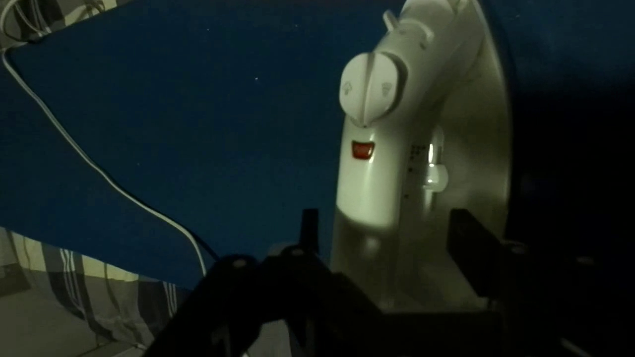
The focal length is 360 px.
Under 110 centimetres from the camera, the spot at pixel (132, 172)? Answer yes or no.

yes

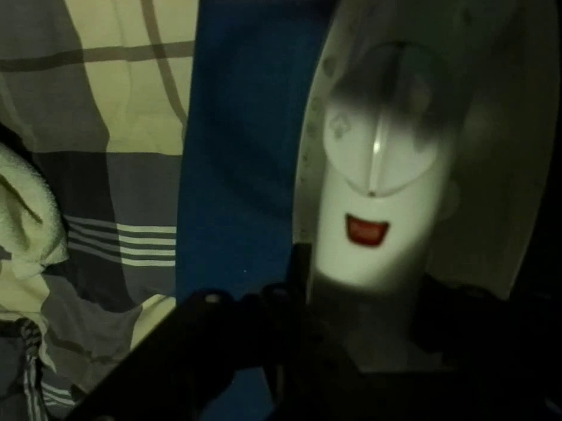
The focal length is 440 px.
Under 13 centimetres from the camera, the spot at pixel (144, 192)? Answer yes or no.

no

